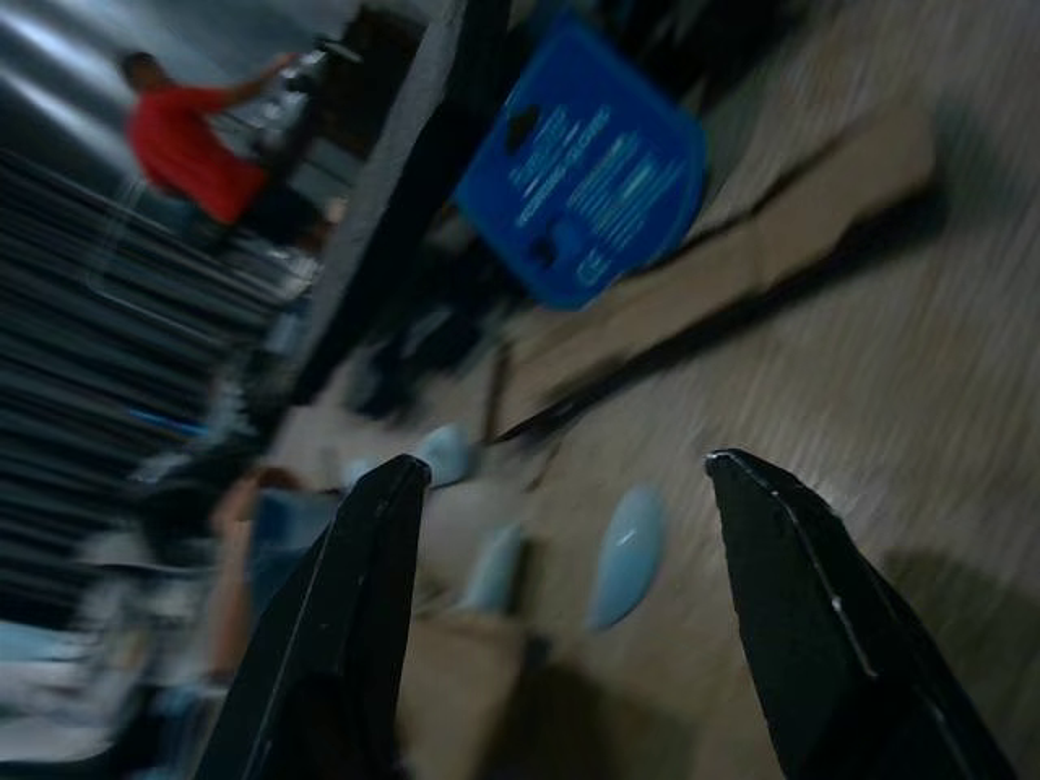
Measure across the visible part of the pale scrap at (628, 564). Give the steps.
Physical size ≈ 3.3 cm
Edge pixels: (617, 622), (644, 486)
Size in pixels = sqrt((644 - 617)^2 + (622 - 486)^2) = 139 px
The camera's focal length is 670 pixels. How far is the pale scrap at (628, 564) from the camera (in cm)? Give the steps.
Distance from the camera = focal length * physical size / size in pixels = 670 * 3.3 / 139 = 15.9 cm
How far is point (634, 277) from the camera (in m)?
0.191
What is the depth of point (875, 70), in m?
0.147
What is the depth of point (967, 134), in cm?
12.5
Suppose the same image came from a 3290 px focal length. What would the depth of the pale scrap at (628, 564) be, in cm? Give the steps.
Distance from the camera = focal length * physical size / size in pixels = 3290 * 3.3 / 139 = 78.1 cm
